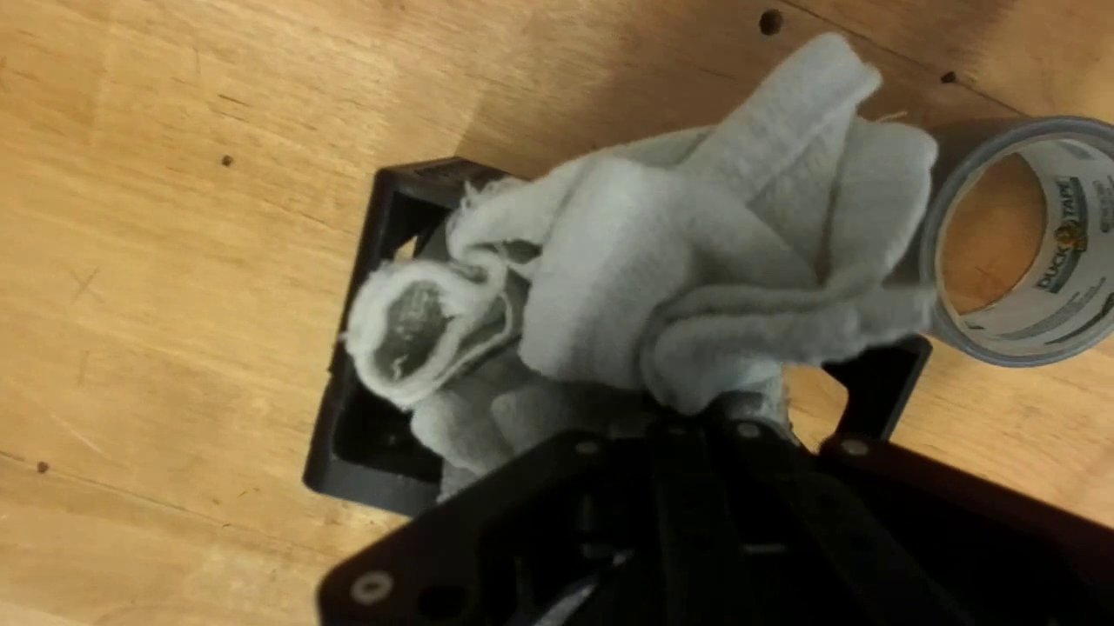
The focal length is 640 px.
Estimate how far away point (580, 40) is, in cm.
25.3
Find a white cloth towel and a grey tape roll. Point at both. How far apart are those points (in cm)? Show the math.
White cloth towel: pixel (682, 263), depth ≈ 13.2 cm
Grey tape roll: pixel (1050, 318), depth ≈ 25.9 cm
Difference across the image ≈ 17.4 cm
Depth difference = 25.9 − 13.2 = 12.7 cm
Straight-line distance = √(difference across the image² + depth difference²) = √(17.4² + 12.7²) = 21.5 cm
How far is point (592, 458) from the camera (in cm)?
11.6
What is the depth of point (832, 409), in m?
0.30
